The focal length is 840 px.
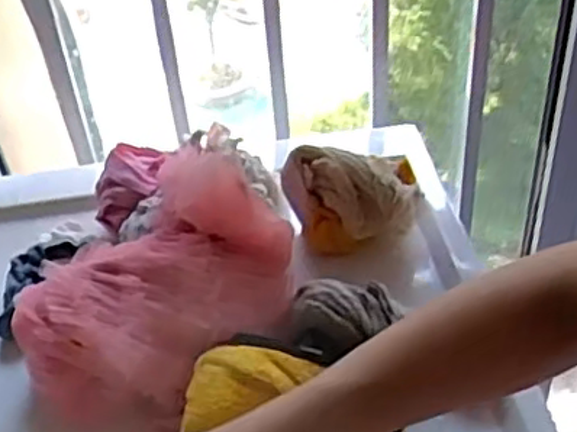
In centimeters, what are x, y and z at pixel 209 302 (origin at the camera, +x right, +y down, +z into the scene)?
(-6.5, 7.1, 68.8)

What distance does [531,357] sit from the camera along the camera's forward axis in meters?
0.487

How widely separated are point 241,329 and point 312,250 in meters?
0.162

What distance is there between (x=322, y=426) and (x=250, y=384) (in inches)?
5.81

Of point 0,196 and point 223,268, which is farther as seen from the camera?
point 0,196

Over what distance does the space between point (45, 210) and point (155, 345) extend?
0.976 ft

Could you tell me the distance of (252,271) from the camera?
72.8cm

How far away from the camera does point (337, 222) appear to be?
81.0cm

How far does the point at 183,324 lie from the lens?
0.672 meters

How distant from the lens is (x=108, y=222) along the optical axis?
2.732ft

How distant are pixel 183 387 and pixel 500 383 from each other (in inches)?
10.87

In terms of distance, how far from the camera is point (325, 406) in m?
0.472

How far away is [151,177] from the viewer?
82.8 centimetres

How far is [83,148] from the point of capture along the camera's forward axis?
1095 mm

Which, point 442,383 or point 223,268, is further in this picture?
point 223,268

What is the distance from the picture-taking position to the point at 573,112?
3.804 feet

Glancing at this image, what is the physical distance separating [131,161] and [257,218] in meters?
0.182

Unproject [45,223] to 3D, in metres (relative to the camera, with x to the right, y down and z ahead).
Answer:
(-0.253, 0.009, 0.873)

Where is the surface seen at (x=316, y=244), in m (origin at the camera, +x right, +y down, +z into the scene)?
(0.027, 0.028, 0.820)

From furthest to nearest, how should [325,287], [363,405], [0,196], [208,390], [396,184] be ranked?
[0,196] → [396,184] → [325,287] → [208,390] → [363,405]

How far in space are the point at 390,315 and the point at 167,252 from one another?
196 millimetres

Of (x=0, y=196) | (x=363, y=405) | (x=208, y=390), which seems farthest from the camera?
(x=0, y=196)

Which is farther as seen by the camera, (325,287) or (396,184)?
(396,184)
